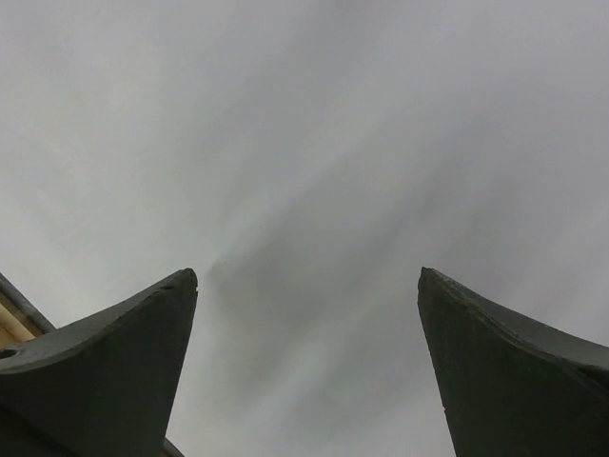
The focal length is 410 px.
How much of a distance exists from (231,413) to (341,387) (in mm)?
50

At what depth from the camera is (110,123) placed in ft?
0.52

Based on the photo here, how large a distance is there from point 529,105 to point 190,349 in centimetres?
17.6

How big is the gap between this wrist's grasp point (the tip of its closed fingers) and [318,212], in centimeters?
3.3

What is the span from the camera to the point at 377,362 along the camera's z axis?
18.3 cm

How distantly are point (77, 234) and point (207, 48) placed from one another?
9.0 cm

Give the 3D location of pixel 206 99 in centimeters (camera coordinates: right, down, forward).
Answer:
(-3.8, -5.0, 16.1)

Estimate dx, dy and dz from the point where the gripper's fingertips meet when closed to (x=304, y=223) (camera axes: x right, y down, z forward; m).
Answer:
(-0.001, -0.020, 0.022)

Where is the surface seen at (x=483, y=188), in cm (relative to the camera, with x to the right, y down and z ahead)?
(7.6, -1.7, 17.4)

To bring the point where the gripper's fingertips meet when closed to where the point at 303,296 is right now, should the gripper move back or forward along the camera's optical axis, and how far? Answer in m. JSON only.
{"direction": "forward", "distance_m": 0.026}

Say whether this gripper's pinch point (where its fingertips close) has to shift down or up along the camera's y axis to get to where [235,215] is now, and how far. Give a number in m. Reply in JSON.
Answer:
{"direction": "up", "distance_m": 0.023}

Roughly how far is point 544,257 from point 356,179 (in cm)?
9.2

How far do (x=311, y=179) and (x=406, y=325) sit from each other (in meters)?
0.08

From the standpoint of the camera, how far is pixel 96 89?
15.8cm

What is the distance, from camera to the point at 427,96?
0.17 metres

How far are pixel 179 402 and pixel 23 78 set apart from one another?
5.68 inches

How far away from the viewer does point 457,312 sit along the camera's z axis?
0.362 feet

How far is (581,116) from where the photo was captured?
172 millimetres

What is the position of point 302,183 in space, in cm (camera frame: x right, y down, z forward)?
(-0.1, -1.8, 16.8)

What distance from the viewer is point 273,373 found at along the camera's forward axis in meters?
0.18

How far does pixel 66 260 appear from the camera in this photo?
0.17 metres

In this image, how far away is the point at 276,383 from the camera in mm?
181

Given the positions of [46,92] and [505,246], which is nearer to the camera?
[46,92]
